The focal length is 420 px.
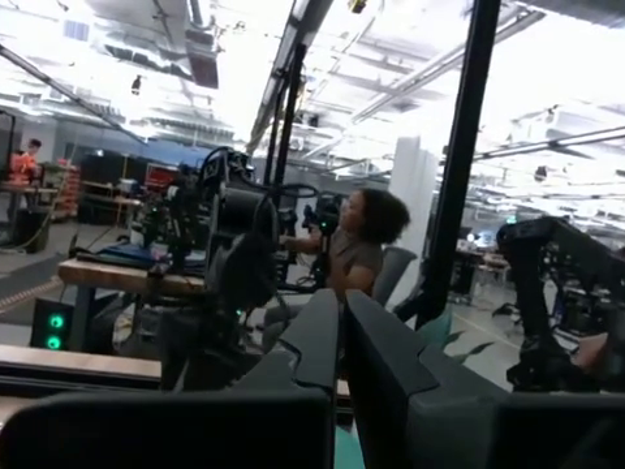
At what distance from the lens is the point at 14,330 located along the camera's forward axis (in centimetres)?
278.3

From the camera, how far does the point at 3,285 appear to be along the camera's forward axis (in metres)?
3.635

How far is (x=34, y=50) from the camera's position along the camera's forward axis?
15.101 ft

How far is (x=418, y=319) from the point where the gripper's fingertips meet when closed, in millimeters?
616

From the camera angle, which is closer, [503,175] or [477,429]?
[477,429]

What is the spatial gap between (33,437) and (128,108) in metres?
5.433

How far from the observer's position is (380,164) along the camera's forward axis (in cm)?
495.9

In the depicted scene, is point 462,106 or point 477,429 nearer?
point 477,429

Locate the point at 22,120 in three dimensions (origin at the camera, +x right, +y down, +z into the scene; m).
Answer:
(-3.321, -1.306, 4.787)

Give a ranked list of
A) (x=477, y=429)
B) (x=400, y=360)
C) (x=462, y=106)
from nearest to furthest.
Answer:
(x=477, y=429) < (x=400, y=360) < (x=462, y=106)

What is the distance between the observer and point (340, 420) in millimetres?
690

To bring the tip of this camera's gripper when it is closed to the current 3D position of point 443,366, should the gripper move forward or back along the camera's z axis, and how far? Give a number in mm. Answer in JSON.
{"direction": "back", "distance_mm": 44}

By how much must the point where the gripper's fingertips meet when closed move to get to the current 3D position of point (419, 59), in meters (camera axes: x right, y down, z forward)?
(1.022, -1.703, 3.942)

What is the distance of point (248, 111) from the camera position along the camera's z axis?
16.215 ft

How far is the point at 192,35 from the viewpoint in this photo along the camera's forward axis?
4.048 m

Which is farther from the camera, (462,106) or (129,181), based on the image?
(129,181)

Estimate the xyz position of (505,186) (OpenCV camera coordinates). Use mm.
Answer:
(2213, -544, 4817)

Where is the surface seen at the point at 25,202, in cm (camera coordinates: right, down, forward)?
(-326.5, -36.3, 474.6)

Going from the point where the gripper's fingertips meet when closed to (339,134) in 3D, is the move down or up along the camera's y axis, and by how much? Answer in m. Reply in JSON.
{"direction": "up", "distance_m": 1.170}

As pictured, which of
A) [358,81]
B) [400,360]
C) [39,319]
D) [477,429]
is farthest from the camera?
[358,81]

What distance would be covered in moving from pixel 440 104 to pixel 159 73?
3167 mm

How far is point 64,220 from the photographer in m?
4.810

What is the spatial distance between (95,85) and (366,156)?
3199 mm

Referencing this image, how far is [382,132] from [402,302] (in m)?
4.416

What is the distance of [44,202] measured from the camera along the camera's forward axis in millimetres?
4774

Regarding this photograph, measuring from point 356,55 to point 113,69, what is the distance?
2.747m

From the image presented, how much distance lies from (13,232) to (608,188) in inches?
259.66
